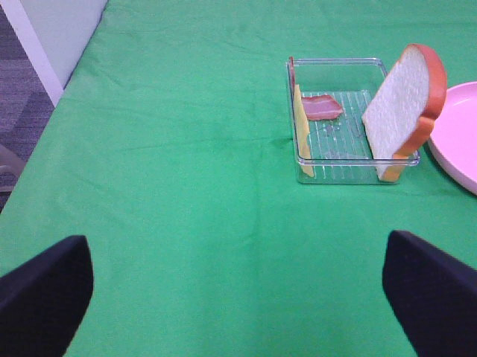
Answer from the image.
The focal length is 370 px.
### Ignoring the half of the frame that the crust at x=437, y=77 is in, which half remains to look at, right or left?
left

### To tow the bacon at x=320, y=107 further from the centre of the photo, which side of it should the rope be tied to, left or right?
right

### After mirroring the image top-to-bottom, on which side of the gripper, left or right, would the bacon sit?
right

